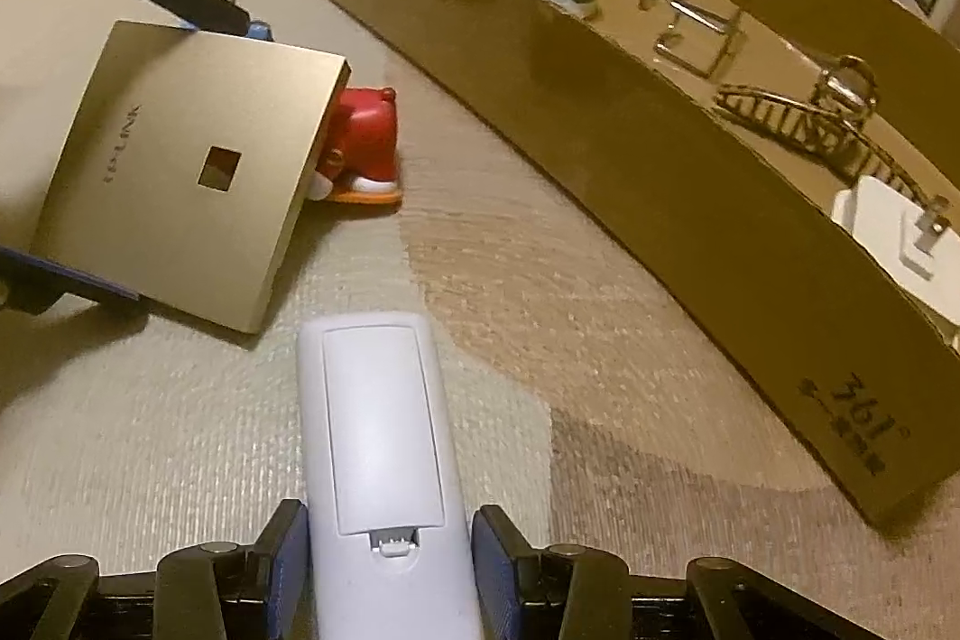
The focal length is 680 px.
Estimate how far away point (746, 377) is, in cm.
18.8
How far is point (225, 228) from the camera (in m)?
0.183
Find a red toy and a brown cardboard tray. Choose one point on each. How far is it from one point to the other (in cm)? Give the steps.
Red toy: at (359, 151), depth ~ 20.3 cm
Brown cardboard tray: at (725, 216), depth ~ 16.3 cm
Offset across the image ~ 10.3 cm
Depth offset = 20.3 - 16.3 = 4.0 cm
Distance = sqrt(offset across the image**2 + depth offset**2) = sqrt(10.3**2 + 4.0**2) = 11.0 cm
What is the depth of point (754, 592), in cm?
7.6
